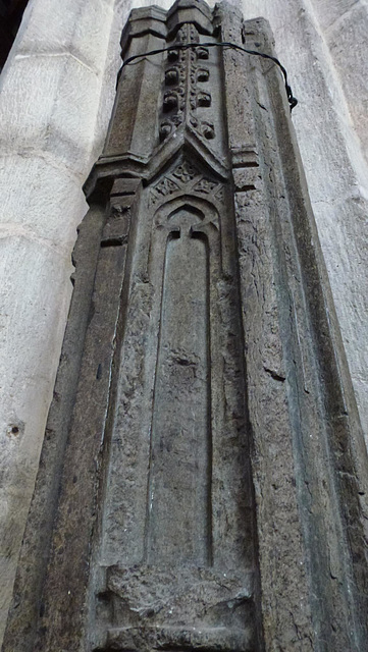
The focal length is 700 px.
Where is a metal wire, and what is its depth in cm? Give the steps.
Location: (221, 45)
Edge pixels: (125, 59), (286, 73)
Size in the image = √((286 - 125)² + (73 - 59)²) = 162 px
True size ≈ 38.0 cm
Depth = focal length · true size / size in the image = 700 · 38.0 / 162 = 164.2 cm
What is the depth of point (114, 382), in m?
1.124
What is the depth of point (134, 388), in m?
1.135
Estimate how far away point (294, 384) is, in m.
1.139
